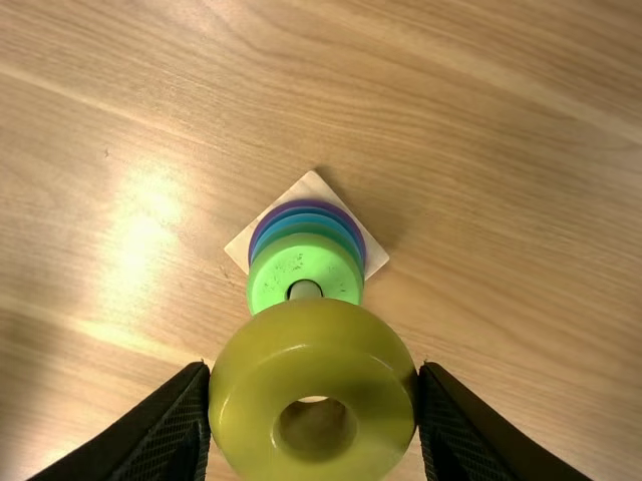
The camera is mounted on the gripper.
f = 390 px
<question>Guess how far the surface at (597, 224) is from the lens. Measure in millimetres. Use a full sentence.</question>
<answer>The camera is separated from the surface at (597, 224) by 293 millimetres.</answer>
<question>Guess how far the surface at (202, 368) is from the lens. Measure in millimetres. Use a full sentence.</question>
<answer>The camera is separated from the surface at (202, 368) by 90 millimetres.</answer>
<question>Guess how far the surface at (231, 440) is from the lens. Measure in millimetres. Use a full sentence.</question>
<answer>The camera is separated from the surface at (231, 440) by 85 millimetres.</answer>
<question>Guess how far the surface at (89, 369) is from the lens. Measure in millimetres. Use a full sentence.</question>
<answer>The camera is separated from the surface at (89, 369) by 304 millimetres.</answer>
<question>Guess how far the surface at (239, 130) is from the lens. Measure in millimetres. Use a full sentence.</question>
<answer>The camera is separated from the surface at (239, 130) by 274 millimetres.</answer>
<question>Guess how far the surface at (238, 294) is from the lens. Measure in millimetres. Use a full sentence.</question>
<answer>The camera is separated from the surface at (238, 294) by 296 millimetres.</answer>
